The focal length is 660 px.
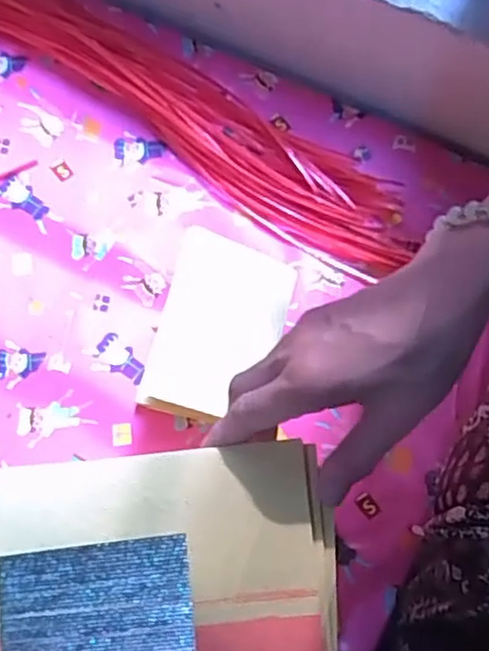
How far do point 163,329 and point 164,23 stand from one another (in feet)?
1.149

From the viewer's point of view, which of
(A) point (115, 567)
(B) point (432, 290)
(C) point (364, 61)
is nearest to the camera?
(B) point (432, 290)

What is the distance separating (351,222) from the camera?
66.7 centimetres

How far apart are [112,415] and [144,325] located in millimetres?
94

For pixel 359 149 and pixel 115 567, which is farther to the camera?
pixel 359 149

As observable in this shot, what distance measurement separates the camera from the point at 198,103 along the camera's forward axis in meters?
0.712

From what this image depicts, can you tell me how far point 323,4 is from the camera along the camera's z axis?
637mm

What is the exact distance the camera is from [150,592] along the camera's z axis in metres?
0.322

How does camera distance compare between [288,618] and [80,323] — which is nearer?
[288,618]

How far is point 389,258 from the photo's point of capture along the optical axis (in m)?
0.649

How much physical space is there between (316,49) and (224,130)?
4.61 inches

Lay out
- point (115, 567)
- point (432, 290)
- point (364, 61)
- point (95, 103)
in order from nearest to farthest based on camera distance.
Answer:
point (432, 290) → point (115, 567) → point (364, 61) → point (95, 103)

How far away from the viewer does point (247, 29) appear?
2.379ft

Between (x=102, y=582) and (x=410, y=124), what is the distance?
55.0cm

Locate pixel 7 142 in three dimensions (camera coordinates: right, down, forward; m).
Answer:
(-0.245, -0.185, 0.734)

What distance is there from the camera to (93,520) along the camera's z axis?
0.335m

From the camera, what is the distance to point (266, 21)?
2.303 feet

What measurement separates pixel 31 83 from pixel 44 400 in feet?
1.132

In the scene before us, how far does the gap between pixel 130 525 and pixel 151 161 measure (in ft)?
1.537

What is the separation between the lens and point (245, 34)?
2.406 ft

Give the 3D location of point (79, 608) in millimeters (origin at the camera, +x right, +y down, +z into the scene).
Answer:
(-84, 144, 323)

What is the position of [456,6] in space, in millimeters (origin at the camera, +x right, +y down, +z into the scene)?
(177, -261, 583)
